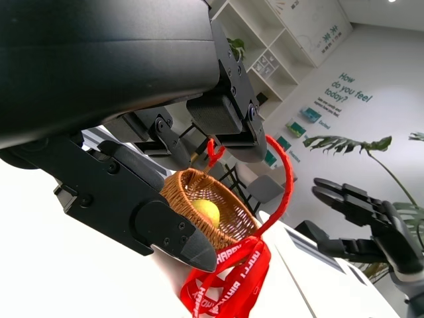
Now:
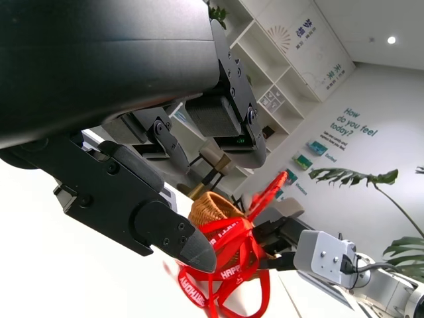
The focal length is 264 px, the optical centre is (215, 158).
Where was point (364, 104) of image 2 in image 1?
[359, 68]
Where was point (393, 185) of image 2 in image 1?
[386, 151]
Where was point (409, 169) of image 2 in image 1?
[403, 136]
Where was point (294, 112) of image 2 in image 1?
[288, 78]
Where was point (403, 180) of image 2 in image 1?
[395, 147]
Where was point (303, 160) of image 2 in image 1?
[296, 127]
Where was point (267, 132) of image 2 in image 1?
[261, 99]
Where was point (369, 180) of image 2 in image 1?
[362, 147]
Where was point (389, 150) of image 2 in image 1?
[383, 116]
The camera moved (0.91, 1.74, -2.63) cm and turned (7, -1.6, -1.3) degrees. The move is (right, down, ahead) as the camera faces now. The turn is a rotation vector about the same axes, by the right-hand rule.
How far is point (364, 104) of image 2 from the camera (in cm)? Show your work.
In image 1: (359, 68)
Lens distortion: small
With the camera's turn undone = (359, 68) rotated by (-7, 1.6, 1.3) degrees = (365, 105)
Shift in x = 365 - 364 = 1 px, too small to triangulate
Depth ≈ 340.9 cm
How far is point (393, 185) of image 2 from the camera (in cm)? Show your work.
In image 1: (386, 151)
Lens distortion: small
With the camera's turn undone = (386, 151) rotated by (-7, 1.6, 1.3) degrees = (397, 188)
Shift in x = 397 - 393 = 4 px, too small to triangulate
Depth ≈ 262.7 cm
